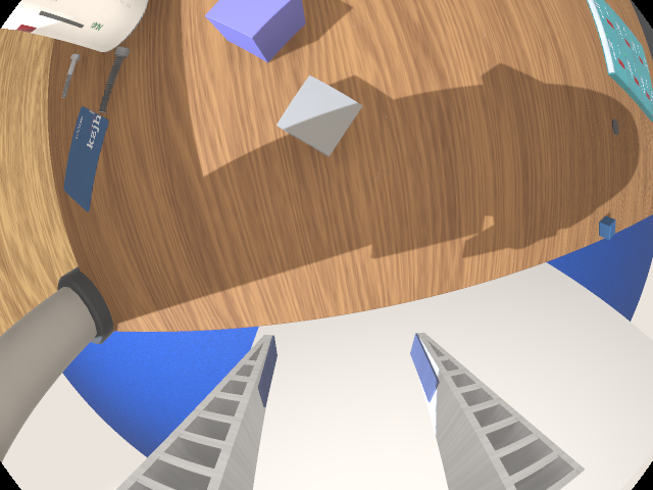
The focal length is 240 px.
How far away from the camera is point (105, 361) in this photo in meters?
1.44

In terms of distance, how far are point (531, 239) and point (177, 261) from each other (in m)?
0.28

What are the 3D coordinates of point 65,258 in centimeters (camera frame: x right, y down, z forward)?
(-51.6, 2.7, 28.2)

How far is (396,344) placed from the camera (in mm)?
516

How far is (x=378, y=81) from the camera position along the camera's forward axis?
4.74 inches

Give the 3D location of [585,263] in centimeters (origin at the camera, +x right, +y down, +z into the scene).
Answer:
(195.5, 14.3, 108.6)

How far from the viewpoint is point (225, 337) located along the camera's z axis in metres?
1.22

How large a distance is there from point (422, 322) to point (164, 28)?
0.69 m

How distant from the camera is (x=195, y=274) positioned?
163 mm

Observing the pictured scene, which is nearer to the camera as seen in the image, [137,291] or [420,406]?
[137,291]

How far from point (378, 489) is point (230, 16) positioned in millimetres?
505

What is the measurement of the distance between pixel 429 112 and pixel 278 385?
0.54m

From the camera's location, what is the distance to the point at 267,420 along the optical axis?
376mm

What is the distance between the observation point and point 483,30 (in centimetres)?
10.0

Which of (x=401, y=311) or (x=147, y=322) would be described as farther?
(x=401, y=311)

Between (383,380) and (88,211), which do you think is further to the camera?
(383,380)

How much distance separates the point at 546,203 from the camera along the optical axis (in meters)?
0.14
